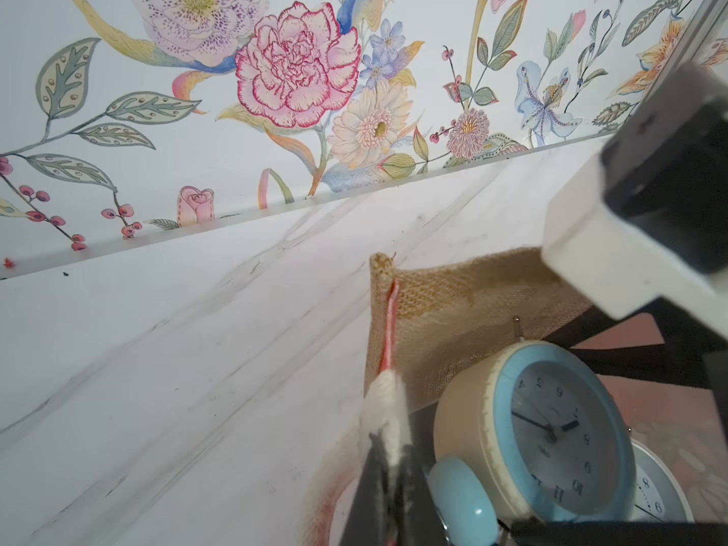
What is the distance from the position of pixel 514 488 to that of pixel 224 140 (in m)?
0.460

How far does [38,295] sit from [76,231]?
0.285ft

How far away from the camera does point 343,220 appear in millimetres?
488

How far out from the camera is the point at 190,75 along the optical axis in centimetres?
39.0

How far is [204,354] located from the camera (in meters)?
0.364

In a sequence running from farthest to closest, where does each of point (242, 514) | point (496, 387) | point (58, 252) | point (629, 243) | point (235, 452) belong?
1. point (58, 252)
2. point (235, 452)
3. point (242, 514)
4. point (496, 387)
5. point (629, 243)

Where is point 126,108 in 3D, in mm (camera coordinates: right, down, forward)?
(-251, -165, 391)

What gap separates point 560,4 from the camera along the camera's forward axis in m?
0.496

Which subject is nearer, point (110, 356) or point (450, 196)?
point (110, 356)

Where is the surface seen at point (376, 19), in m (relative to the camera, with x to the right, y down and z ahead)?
(0.018, -0.291, 0.420)

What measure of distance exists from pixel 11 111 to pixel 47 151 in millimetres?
41

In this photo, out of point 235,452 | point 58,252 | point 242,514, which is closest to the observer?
point 242,514

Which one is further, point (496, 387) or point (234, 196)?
point (234, 196)

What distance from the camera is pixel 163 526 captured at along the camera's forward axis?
0.277m

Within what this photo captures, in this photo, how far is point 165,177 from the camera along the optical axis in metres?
0.451

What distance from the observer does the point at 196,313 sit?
395 mm

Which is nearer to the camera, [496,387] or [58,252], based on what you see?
[496,387]

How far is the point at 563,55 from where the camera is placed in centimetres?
55.9

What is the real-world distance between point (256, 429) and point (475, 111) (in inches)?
21.39

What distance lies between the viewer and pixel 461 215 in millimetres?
501

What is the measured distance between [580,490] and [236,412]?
286mm

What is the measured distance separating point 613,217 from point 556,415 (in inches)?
4.56

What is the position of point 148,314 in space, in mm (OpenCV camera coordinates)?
(-230, 42, 393)
